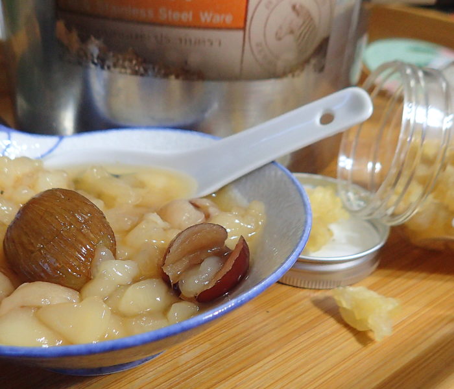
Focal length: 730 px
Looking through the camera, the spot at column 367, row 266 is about twenty-five centimetres away.
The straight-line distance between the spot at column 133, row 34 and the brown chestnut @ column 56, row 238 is eight centimetres.
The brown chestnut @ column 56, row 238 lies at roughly twenty centimetres from the camera.
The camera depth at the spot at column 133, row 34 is twenty-five centimetres.
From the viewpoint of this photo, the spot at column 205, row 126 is twenty-seven centimetres away.
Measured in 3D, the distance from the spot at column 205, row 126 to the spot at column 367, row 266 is eight centimetres.
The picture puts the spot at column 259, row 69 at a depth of twenty-six centimetres.
